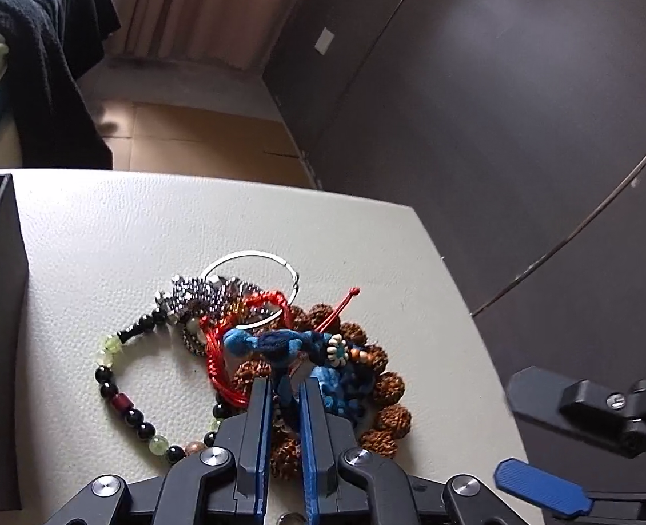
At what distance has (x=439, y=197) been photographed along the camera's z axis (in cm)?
68.7

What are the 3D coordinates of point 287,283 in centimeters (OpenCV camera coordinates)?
(-1.9, 1.2, 19.4)

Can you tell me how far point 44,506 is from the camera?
0.07m

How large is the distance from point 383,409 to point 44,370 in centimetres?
15.7

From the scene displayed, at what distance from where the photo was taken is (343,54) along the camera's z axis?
0.96 meters

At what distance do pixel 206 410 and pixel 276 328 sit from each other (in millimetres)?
46

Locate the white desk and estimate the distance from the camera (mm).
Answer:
(108, 231), 158 mm

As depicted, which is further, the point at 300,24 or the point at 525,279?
the point at 300,24

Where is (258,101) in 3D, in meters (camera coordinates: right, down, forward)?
(-0.240, -0.645, 1.280)

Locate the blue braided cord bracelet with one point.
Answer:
(280, 343)

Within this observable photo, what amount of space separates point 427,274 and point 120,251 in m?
0.21

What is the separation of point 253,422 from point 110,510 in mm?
47

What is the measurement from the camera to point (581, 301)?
43.6 cm

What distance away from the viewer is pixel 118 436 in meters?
0.10

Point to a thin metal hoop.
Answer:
(252, 265)

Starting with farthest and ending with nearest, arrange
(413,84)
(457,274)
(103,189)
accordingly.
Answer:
(413,84) → (457,274) → (103,189)

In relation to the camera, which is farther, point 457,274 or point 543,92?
point 457,274

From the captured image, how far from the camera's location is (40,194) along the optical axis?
0.486 ft

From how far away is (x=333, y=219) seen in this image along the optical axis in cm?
25.0

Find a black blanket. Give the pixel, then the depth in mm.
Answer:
(39, 42), 326 mm

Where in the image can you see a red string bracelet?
(217, 356)

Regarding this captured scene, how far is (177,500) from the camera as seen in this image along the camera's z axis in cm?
5.4
